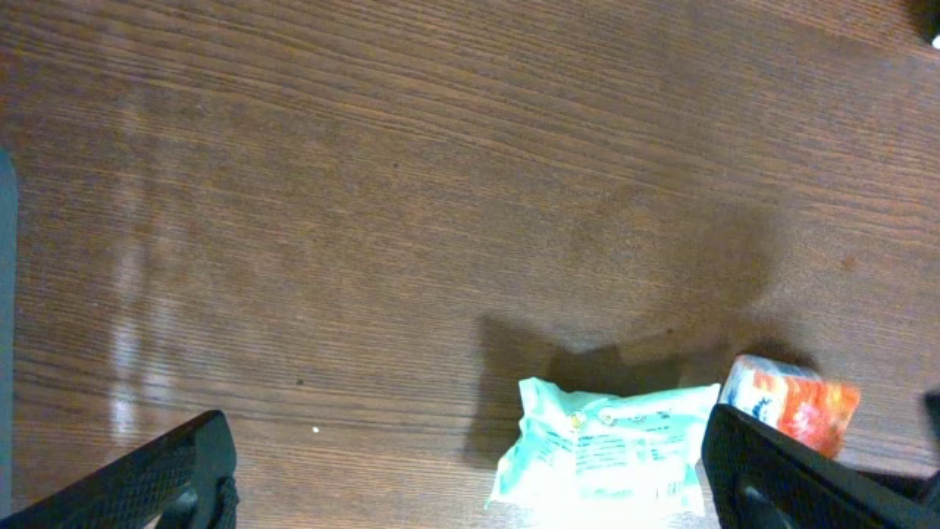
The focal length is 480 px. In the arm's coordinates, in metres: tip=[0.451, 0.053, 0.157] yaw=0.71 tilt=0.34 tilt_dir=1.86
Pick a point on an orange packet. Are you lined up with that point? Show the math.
Orange packet: pixel (804, 404)
Going straight down, the gripper lands at: (425, 283)
Gap right in the picture ≈ 0.225 m
Gap up in the picture ≈ -0.074 m
Picture right, in the arm's axes = (cos(yaw), sin(yaw)) = (cos(0.71), sin(0.71)) = (0.758, 0.652)
Picture up, in the arm's axes = (-sin(yaw), cos(yaw)) = (-0.652, 0.758)
Move = gap right × picture right + gap up × picture up = 0.225 × (0.758, 0.652) + (-0.074) × (-0.652, 0.758) = (0.219, 0.091) m
Goal = tip + move = (0.451, 0.053) + (0.219, 0.091) = (0.670, 0.144) m
Length of the move = √(0.219² + 0.091²) = 0.237 m
Lined up (within 0.02 m)? 0.237 ≥ 0.02, so no
